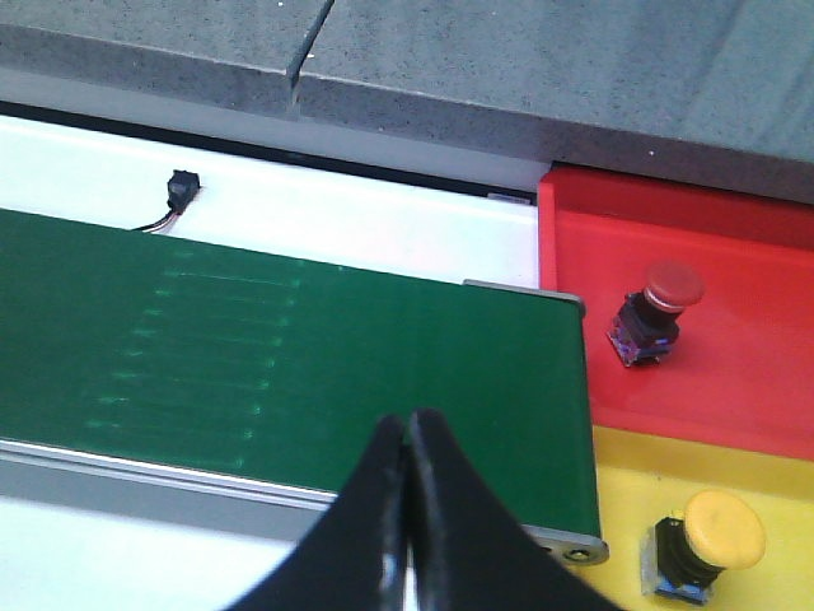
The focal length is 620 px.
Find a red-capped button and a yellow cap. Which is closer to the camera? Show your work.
Red-capped button: at (674, 287), depth ≈ 39.0 cm
Yellow cap: at (721, 527), depth ≈ 29.2 cm
Comparison: 29.2 < 39.0
Closer: yellow cap
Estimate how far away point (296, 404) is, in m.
0.321
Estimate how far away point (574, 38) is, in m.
0.565
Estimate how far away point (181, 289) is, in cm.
36.3
